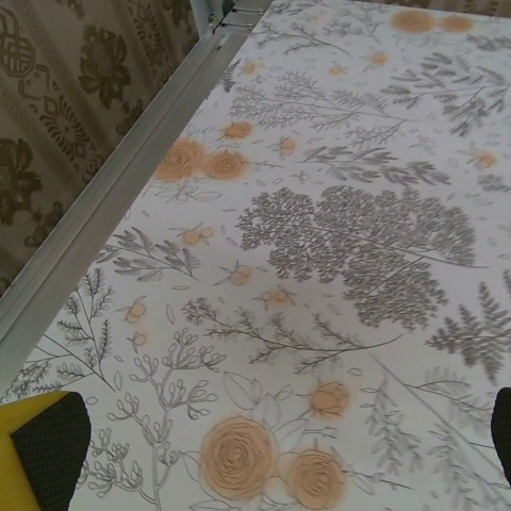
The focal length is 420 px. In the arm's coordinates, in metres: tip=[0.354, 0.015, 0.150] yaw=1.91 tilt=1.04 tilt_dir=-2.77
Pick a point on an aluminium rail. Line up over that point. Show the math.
Aluminium rail: at (97, 224)
Where the gripper would land: (304, 474)
Error right in the picture ≈ -0.151 m
Error up in the picture ≈ 0.171 m
Picture right, in the arm's axes = (cos(yaw), sin(yaw)) = (cos(1.91), sin(1.91)) = (-0.333, 0.943)
Picture up, in the arm's axes = (-sin(yaw), cos(yaw)) = (-0.943, -0.333)
Move = error right × picture right + error up × picture up = -0.151 × (-0.333, 0.943) + 0.171 × (-0.943, -0.333) = (-0.111, -0.199) m
Goal = tip + move = (0.354, 0.015) + (-0.111, -0.199) = (0.243, -0.184) m
Length of the move = √((-0.111)² + (-0.199)²) = 0.228 m
Lined up already (within 0.02 m)? 0.228 ≥ 0.02, so no
